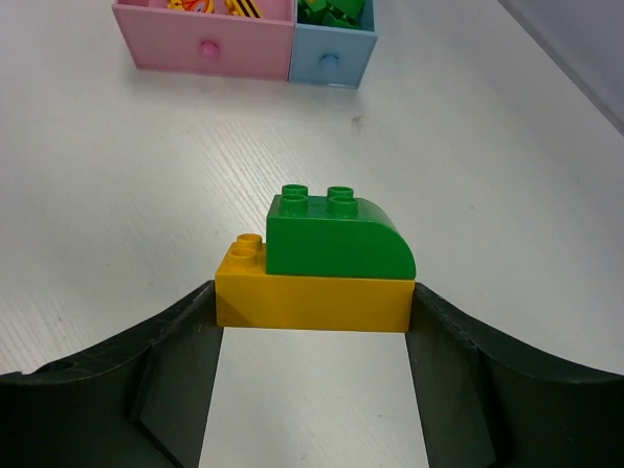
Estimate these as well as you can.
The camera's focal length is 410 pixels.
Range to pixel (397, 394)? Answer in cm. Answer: 33.7
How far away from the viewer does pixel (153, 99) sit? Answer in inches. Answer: 15.4
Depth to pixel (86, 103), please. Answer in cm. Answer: 38.0
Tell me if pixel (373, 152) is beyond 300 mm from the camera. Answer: Yes
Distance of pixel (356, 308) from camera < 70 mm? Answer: No
